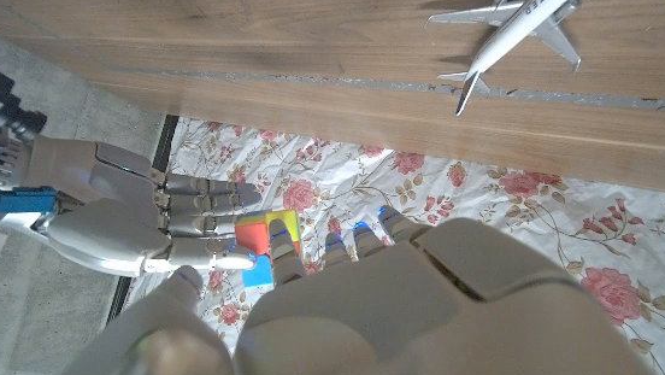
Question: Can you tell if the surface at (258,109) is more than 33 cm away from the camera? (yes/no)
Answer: Yes

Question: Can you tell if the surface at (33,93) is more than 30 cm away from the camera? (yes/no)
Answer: Yes

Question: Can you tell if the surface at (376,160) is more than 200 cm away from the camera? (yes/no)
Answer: No

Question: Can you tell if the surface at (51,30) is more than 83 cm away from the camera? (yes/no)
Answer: No

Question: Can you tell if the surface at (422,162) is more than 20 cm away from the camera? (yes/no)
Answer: Yes

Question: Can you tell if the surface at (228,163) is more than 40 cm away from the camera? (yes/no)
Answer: Yes

